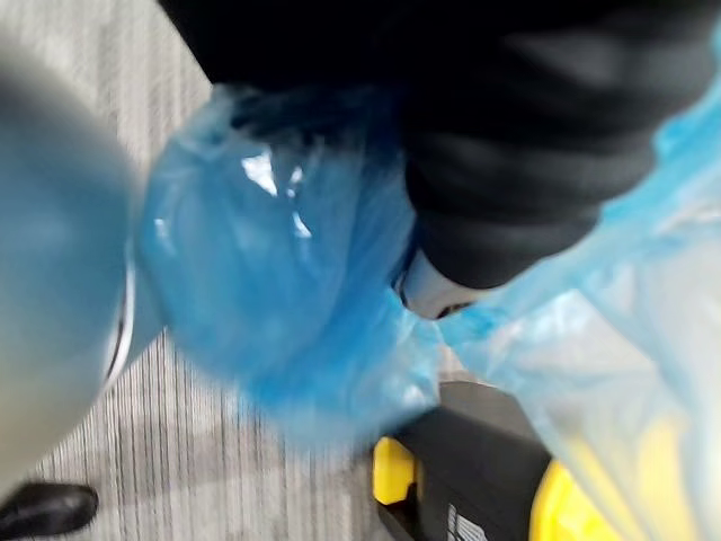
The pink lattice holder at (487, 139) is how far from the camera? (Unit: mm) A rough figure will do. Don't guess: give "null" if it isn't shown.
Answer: null
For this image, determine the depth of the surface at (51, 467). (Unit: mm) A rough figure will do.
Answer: 451 mm
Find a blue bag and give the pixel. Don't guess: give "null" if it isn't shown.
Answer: (281, 293)
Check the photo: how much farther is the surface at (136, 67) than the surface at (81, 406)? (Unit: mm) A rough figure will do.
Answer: 326 mm
